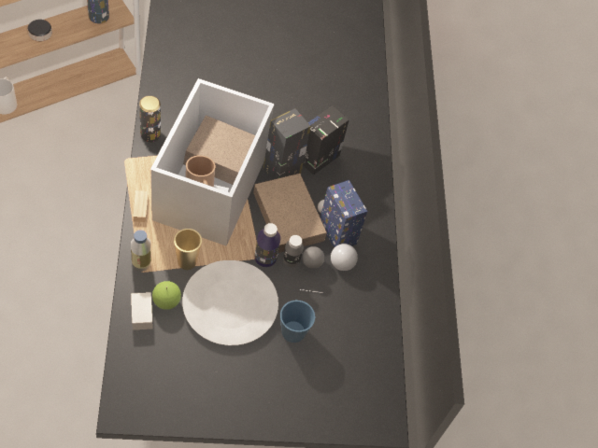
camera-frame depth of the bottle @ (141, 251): 2.21 m
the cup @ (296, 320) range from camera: 2.26 m
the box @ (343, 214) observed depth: 2.26 m
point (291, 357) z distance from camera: 2.22 m
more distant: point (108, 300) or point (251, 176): Point (108, 300)
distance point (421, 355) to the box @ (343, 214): 0.38 m
